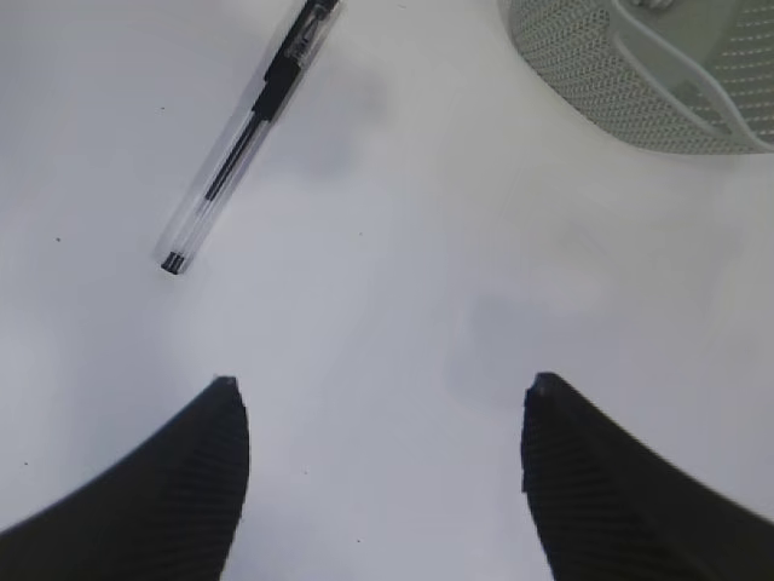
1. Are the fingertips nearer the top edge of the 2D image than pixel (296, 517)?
yes
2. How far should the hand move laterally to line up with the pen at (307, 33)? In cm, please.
left: 3.2 centimeters
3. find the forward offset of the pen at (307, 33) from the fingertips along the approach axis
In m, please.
0.202 meters
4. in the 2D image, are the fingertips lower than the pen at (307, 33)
yes
